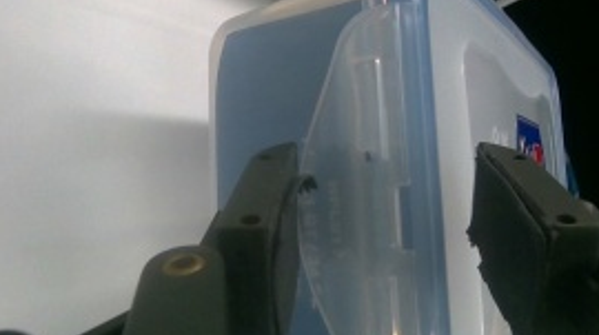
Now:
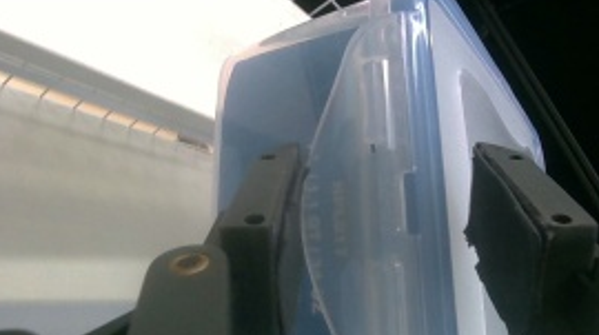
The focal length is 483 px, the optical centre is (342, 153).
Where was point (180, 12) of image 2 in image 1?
out of view
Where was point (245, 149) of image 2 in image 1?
moved
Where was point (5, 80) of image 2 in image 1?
out of view
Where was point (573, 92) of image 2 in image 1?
out of view
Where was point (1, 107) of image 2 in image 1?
out of view
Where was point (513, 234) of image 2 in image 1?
on the gripper
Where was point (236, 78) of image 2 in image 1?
moved
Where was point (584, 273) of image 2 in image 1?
on the gripper
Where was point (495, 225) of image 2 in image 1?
on the gripper
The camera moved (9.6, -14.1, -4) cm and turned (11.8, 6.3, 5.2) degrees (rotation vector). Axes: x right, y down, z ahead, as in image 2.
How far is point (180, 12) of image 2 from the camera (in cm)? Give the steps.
Match in image 1: out of view, so can't triangulate
Depth by eye ≈ 57.4 cm
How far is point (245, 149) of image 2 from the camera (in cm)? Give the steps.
Match in image 1: it moved, so can't triangulate
Depth by eye ≈ 15.4 cm
